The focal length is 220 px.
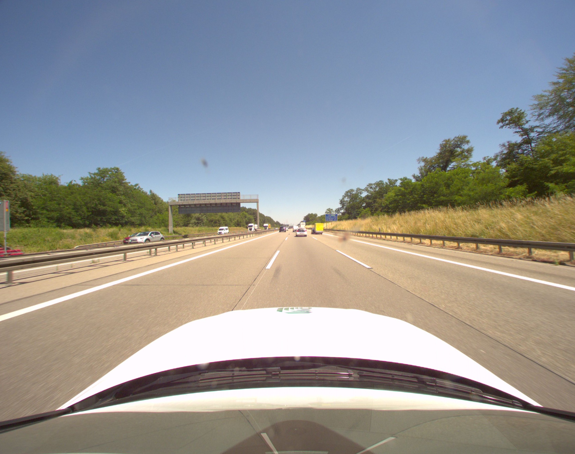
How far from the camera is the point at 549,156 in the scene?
20.8 m

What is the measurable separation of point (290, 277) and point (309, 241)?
48.9 ft

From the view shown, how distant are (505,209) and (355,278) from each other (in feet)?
50.8

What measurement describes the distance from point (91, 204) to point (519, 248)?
53150 millimetres

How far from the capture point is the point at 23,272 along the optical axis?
310 inches

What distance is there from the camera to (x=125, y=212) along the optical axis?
45856 mm

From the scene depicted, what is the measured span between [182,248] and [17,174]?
4017cm

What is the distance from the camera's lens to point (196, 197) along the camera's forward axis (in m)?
49.3

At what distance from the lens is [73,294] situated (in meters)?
4.87

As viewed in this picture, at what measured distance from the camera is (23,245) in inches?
864

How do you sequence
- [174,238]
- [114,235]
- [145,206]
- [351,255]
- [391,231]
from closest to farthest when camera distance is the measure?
[351,255], [174,238], [391,231], [114,235], [145,206]

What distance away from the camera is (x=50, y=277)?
6.65m

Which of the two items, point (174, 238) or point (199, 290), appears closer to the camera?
point (199, 290)

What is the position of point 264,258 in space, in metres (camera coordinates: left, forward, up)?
(1.26, 10.09, -1.53)

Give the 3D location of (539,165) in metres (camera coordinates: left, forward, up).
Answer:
(-24.51, 21.24, 5.88)

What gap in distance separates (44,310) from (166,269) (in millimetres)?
3675

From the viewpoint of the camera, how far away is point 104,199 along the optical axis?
128ft

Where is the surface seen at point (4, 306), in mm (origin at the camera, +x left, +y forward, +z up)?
(5585, 4181, -1542)

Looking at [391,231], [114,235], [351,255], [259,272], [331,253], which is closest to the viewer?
[259,272]

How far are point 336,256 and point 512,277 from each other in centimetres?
614

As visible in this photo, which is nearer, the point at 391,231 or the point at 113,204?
the point at 391,231

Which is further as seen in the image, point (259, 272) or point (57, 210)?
point (57, 210)

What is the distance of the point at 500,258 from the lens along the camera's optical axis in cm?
967
